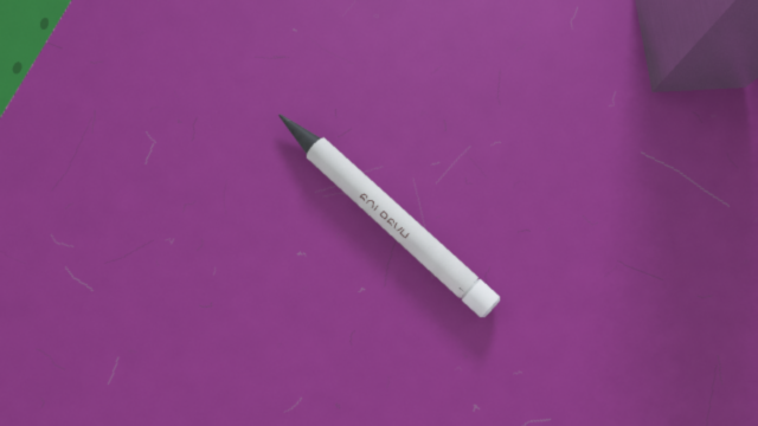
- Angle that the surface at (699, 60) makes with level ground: 90°
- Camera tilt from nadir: 16°
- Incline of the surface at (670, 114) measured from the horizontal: 0°
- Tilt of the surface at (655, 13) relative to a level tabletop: 90°
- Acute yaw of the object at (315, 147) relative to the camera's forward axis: 47°
